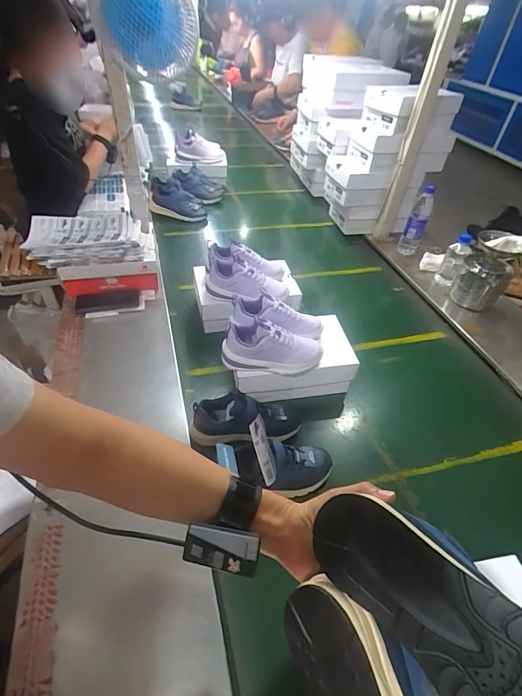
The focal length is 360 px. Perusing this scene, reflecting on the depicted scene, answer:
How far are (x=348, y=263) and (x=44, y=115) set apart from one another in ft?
3.765

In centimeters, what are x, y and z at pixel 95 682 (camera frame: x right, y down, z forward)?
(-30.4, 61.4, 66.4)

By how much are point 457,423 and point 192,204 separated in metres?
1.211

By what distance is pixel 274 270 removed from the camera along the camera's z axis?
3.078 feet

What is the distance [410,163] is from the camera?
116.4 cm

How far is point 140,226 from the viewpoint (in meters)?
1.037

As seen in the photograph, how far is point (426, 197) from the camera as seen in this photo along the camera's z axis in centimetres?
111.7

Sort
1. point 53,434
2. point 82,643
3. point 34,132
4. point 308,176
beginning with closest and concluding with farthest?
point 53,434
point 82,643
point 34,132
point 308,176

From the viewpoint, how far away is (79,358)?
84.2 cm

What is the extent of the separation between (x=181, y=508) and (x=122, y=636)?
54.4 cm

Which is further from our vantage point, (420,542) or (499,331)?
(499,331)

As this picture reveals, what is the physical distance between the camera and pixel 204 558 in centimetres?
33.3

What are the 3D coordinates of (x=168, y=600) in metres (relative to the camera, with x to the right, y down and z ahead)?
(-0.184, 0.503, 0.720)

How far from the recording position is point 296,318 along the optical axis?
2.590 ft

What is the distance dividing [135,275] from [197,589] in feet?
2.515

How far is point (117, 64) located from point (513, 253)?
1.064m

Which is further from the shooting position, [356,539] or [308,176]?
[308,176]

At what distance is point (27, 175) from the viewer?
1.299 metres

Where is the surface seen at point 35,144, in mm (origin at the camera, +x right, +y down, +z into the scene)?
(-737, -663, 1181)

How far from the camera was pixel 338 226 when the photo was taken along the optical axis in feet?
4.632

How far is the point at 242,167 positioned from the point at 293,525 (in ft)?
6.911

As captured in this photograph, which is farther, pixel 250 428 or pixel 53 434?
pixel 250 428

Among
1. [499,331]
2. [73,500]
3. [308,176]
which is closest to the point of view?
[73,500]
